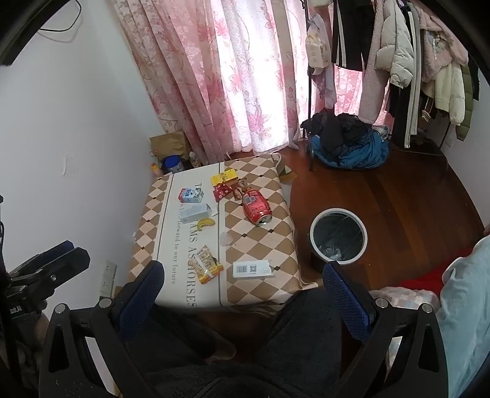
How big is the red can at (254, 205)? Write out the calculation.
Actual span: about 11.9 cm
Opposite edges: (248, 190), (263, 224)
Span in pixels = sqrt((263 - 248)^2 + (224 - 190)^2) = 37 px
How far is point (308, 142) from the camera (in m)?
1.291
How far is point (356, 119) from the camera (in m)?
1.019
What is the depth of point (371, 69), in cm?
63.3
